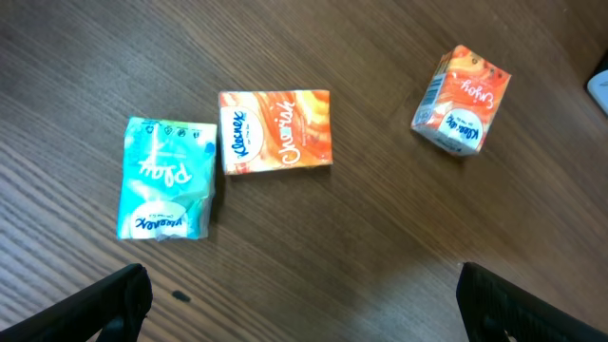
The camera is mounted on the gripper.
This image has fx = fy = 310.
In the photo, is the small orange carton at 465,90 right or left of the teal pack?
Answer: right
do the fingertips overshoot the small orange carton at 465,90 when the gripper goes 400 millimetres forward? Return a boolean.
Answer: True
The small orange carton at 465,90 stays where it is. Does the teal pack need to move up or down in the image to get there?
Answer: up
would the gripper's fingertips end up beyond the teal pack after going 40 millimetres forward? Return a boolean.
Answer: False
